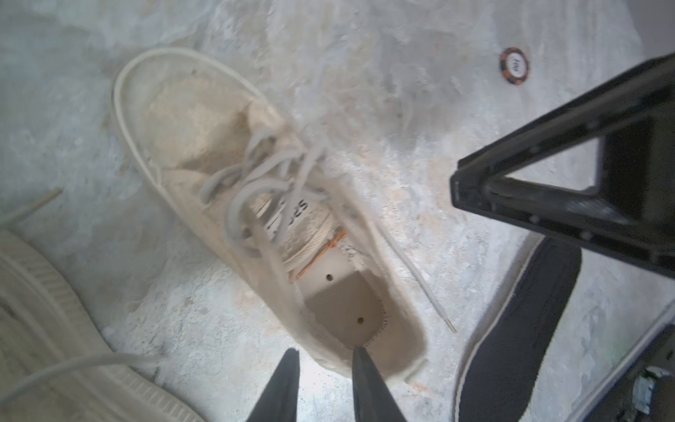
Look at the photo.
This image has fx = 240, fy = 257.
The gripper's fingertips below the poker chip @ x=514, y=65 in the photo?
Yes.
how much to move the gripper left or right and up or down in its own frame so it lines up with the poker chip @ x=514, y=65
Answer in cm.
Shift 20.9 centimeters right and 11.5 centimeters up.
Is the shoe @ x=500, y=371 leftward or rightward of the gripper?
Right for the shoe @ x=500, y=371.
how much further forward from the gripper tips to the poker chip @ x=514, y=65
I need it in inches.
Approx. 9.6 inches.
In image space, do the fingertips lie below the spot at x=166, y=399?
No.
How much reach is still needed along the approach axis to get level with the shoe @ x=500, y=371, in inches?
Roughly 3.1 inches ahead of the tips.
